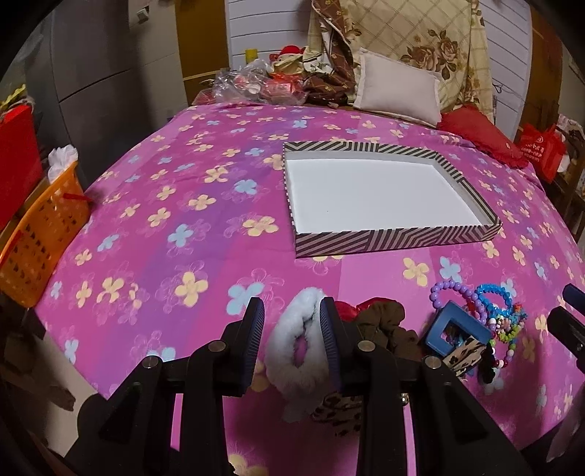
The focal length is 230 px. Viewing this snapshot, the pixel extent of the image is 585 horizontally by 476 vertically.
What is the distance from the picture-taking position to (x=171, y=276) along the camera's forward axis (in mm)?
232

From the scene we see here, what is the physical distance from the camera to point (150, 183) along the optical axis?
1.211 feet

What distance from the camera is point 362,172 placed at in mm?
364

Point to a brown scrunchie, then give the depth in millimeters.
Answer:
(384, 319), 161 millimeters

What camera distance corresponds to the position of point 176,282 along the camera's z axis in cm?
22.7

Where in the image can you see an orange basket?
[44,234]

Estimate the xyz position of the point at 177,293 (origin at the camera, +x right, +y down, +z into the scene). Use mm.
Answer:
(-126, 51, 219)

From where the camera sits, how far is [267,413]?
0.14m

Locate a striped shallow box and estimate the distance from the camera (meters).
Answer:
(399, 240), 0.237 meters

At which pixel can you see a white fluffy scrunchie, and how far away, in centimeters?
(293, 341), 14.7 centimeters

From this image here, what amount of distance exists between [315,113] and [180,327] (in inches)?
26.71

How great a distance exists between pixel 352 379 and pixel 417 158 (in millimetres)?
465

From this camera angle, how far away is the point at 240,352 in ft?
0.25

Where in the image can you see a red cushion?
(479, 136)

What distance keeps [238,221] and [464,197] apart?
393 millimetres

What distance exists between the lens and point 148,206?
322 millimetres

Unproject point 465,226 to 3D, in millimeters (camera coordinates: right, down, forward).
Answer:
(223, -26, 227)

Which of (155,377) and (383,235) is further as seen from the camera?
(383,235)

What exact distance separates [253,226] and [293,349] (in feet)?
0.58

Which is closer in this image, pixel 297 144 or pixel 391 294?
pixel 391 294

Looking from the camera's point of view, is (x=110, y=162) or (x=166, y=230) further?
(x=110, y=162)

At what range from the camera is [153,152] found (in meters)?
0.48

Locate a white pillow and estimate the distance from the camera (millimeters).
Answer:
(399, 86), 715 millimeters
